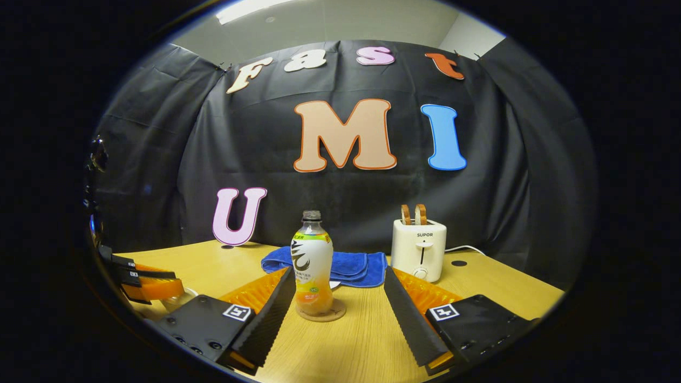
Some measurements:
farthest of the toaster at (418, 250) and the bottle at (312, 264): the toaster
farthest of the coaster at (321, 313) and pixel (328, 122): pixel (328, 122)
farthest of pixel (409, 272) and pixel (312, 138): pixel (312, 138)
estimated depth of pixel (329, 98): 605 mm
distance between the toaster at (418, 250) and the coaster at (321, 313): 237 mm
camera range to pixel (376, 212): 548 mm
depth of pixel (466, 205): 483 mm
